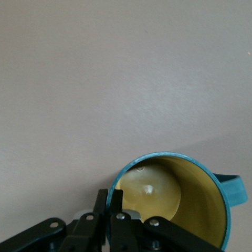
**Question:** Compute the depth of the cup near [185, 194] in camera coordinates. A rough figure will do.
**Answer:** 206 mm

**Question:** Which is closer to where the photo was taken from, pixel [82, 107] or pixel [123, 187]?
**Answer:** pixel [123, 187]

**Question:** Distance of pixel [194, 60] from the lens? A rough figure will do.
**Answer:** 266 mm

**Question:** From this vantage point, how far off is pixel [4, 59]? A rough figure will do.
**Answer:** 266 mm

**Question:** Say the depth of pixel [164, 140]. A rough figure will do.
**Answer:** 256 mm

